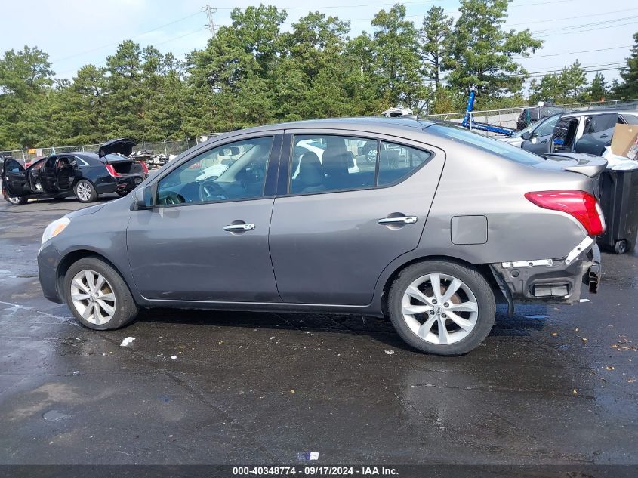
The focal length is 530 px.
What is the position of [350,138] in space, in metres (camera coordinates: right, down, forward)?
(0.24, -0.77, 4.10)

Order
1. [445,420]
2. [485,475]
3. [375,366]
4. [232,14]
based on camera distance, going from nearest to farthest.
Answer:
[485,475]
[445,420]
[375,366]
[232,14]

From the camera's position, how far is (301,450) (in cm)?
295

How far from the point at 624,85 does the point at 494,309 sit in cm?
5527

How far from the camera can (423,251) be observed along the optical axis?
149 inches

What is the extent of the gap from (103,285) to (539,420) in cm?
375

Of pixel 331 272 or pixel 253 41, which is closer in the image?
pixel 331 272

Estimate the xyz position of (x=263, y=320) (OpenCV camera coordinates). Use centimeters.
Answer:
(-52, 77, 504)

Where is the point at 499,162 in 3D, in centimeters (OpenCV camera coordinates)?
(128, -54, 377)

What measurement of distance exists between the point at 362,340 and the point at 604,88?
6003 centimetres

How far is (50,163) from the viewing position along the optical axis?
16.1 m

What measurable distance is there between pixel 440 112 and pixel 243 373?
3845cm

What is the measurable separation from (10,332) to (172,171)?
2.31 meters

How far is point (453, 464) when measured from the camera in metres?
2.76

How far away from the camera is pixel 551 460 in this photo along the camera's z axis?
2738mm

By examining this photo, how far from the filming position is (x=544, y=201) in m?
3.59

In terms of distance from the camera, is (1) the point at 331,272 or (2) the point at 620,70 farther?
(2) the point at 620,70

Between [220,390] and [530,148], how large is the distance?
1042 centimetres

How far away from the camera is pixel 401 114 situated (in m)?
5.53

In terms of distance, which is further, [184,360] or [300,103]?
[300,103]

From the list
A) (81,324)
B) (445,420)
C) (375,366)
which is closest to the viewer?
(445,420)

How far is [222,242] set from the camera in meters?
4.24

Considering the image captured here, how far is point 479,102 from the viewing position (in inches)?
1842
